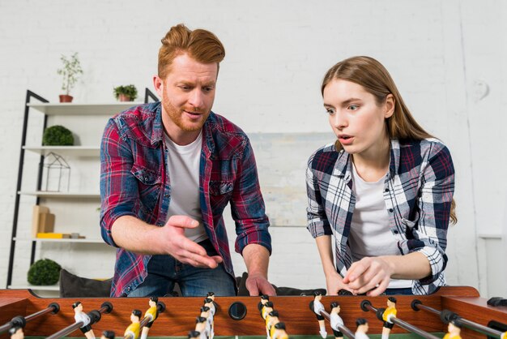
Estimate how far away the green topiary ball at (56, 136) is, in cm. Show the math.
Edge pixels: (42, 135), (74, 136)
True size ≈ 25.2 cm
Apparent size = √((74 − 42)² + (136 − 135)²) = 32 px
Focal length ≈ 430 px
Distance = focal length × true size / apparent size = 430 × 25.2 / 32 = 338.6 cm
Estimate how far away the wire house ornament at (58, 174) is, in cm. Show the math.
Edge pixels: (56, 153), (56, 192)
True size ≈ 33.5 cm
Apparent size = 192 − 153 = 39 px
Distance = focal length × true size / apparent size = 430 × 33.5 / 39 = 369.4 cm
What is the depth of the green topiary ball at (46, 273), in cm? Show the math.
Edge pixels: (27, 273), (60, 273)
True size ≈ 25.1 cm
Apparent size = 60 − 27 = 33 px
Distance = focal length × true size / apparent size = 430 × 25.1 / 33 = 327.1 cm
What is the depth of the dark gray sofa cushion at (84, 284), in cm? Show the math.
Edge pixels: (59, 283), (111, 284)
True size ≈ 29.5 cm
Apparent size = √((111 − 59)² + (284 − 283)²) = 52 px
Distance = focal length × true size / apparent size = 430 × 29.5 / 52 = 243.9 cm
